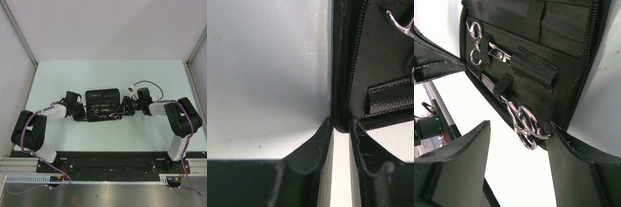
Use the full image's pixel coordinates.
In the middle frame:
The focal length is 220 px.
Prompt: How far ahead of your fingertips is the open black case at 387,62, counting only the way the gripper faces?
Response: The open black case at 387,62 lies ahead of the gripper tips, along the gripper axis, by 1.7 cm.

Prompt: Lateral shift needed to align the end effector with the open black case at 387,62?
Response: The sideways correction needed to align the end effector with the open black case at 387,62 is 2.8 cm right.

